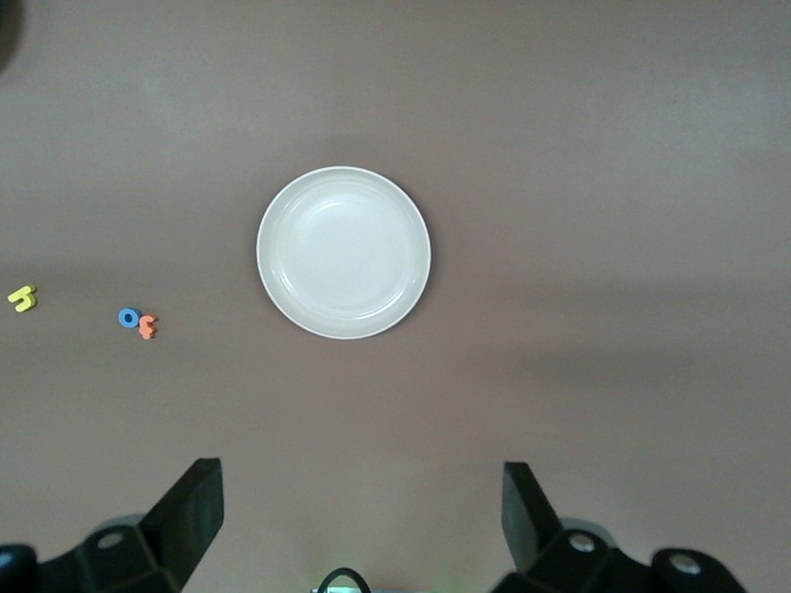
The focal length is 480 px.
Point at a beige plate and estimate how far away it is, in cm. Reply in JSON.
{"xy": [344, 253], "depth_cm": 56.5}
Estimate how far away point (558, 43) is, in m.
0.507
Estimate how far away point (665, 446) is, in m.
0.618
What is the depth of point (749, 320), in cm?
57.4
